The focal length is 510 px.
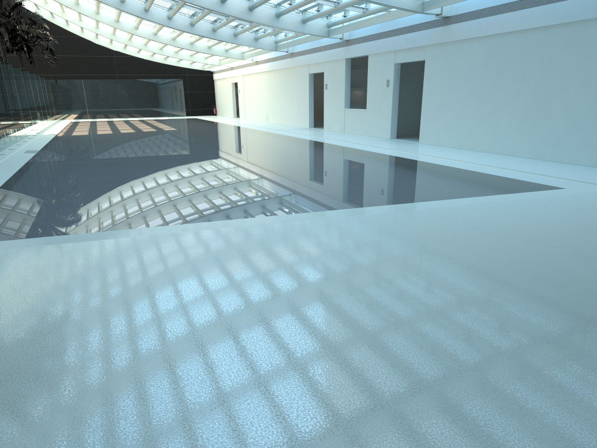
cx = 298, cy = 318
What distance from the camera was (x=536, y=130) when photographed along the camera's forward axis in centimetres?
1120

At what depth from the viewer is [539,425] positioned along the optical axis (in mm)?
2285

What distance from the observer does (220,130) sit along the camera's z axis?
23566mm

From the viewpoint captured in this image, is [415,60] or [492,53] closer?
[492,53]

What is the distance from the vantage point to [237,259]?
15.3ft

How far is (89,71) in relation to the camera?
122ft

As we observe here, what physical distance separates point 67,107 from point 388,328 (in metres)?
40.2

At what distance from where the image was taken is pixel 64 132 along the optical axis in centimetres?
2369

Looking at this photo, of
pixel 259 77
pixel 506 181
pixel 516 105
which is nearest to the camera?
pixel 506 181

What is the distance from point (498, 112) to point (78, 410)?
41.2 ft

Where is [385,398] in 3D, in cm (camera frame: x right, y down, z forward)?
(43, 39, 251)

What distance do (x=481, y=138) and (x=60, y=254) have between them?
443 inches

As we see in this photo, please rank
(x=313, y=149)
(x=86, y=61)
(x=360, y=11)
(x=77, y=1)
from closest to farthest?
(x=313, y=149), (x=360, y=11), (x=77, y=1), (x=86, y=61)

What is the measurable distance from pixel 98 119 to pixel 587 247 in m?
39.4

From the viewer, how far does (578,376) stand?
2673mm

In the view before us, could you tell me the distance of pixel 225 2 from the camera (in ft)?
54.8

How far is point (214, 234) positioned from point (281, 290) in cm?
194

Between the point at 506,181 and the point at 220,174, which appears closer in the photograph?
the point at 506,181

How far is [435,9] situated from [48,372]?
46.1 ft

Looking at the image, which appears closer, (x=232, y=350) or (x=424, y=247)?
(x=232, y=350)

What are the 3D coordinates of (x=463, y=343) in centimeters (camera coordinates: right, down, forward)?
(99, 15, 304)

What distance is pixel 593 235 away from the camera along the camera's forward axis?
528 cm

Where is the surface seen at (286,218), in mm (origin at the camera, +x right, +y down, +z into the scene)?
(-150, -1253, 6360)
